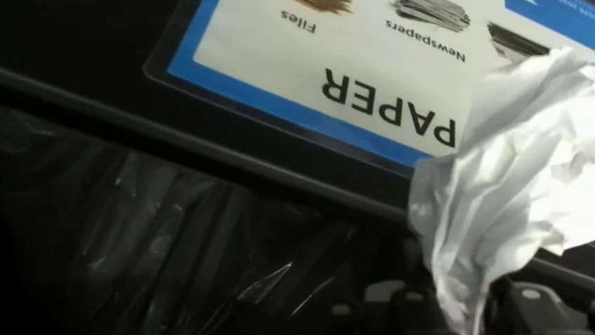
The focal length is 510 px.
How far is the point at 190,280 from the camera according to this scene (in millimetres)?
509

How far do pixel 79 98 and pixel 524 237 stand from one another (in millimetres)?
162

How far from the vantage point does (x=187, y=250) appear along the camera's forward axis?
1.709 feet

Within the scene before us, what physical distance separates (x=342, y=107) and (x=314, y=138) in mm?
26

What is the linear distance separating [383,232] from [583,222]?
0.090 metres

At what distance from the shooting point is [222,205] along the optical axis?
559 millimetres

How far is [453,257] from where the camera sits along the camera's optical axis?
0.498 ft

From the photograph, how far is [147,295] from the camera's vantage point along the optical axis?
48.8 centimetres

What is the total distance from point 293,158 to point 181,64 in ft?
0.199

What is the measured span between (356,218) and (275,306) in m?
0.330

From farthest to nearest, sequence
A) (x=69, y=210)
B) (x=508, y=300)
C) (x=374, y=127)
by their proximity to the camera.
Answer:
(x=69, y=210)
(x=374, y=127)
(x=508, y=300)

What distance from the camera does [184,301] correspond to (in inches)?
19.63

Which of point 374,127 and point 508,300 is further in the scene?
point 374,127

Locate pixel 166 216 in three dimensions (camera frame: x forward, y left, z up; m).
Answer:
(0.505, 0.125, -0.048)

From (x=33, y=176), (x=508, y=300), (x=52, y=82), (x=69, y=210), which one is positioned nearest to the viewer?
(x=508, y=300)

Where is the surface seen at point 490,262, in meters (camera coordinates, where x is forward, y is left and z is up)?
(0.145, -0.057, -0.028)

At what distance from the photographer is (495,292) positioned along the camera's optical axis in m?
0.144

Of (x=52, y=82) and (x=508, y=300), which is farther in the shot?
(x=52, y=82)

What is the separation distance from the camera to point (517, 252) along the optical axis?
0.139 m

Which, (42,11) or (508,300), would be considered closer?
(508,300)

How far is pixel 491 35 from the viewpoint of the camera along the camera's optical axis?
0.319m

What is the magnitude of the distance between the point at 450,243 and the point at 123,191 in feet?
1.153

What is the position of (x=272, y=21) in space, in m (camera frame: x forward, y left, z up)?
(0.255, 0.011, 0.070)
